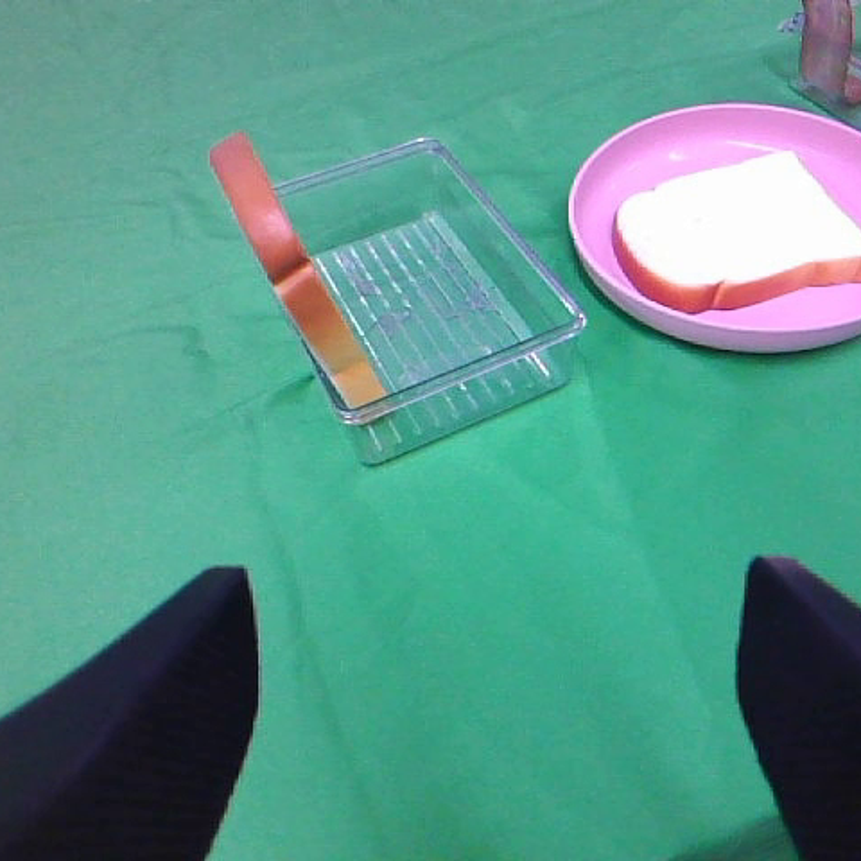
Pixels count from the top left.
How far does the bread slice @ (x=741, y=234) sit to either side of the jaws, in millimeters? No need to be exact.
=> right 148 mm
How much does the wrist need to advance for the fingertips to be even with the bread slice @ (x=741, y=234), in millimeters? No need to be exact.
=> approximately 404 mm
